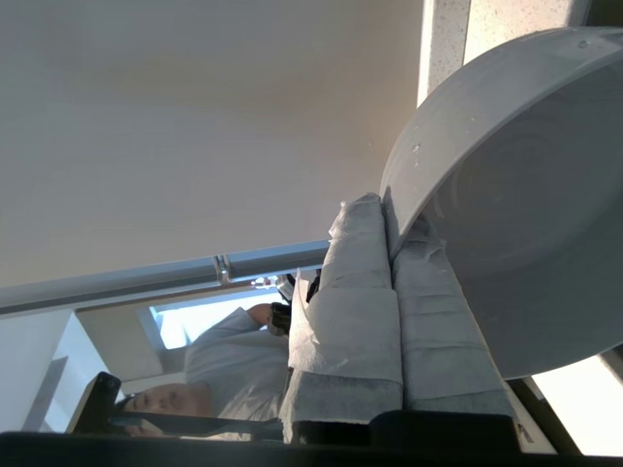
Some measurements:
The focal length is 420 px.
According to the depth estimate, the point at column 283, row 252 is 615 millimeters from the camera.
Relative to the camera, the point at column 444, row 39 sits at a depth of 458 millimeters.
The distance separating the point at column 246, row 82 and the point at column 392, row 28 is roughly 174 millimeters.
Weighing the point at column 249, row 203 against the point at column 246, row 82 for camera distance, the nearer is the point at column 246, row 82.
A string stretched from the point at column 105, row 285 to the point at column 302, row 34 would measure 418 millimeters.
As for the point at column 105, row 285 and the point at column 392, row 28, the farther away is the point at column 105, row 285.
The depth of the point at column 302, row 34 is 446 millimeters.
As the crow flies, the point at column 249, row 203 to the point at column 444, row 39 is 306 millimeters.
